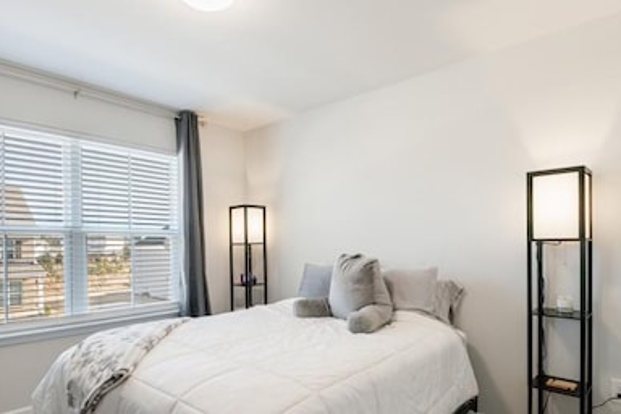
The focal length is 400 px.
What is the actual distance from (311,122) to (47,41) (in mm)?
2084

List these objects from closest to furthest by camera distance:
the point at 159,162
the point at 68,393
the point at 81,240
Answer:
the point at 68,393, the point at 81,240, the point at 159,162

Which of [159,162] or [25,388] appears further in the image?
[159,162]

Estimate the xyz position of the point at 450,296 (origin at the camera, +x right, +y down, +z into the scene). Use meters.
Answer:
(0.92, 0.61, 2.67)

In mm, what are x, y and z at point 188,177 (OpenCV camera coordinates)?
(-1131, -259, 3677)

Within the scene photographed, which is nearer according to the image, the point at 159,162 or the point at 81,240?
the point at 81,240

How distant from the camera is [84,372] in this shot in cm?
174

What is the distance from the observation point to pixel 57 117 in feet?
9.86

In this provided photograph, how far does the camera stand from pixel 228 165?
4213 mm

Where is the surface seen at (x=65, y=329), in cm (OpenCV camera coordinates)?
(-185, 93, 287)

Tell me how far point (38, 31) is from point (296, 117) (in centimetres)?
213

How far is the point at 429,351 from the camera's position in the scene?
6.71 feet

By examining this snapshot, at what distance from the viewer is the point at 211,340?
2.01 meters

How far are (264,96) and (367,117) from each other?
88 centimetres

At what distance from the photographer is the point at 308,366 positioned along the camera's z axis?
1623 mm

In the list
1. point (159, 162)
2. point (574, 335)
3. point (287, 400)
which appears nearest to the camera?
point (287, 400)

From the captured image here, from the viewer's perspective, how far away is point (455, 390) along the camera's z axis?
7.18ft

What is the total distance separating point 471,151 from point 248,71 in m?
1.66

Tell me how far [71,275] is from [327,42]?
254 centimetres

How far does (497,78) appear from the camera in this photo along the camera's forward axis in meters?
2.73

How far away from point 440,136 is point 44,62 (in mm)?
2786

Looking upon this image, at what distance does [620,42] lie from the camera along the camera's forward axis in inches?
91.2

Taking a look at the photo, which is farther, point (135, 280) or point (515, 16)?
point (135, 280)
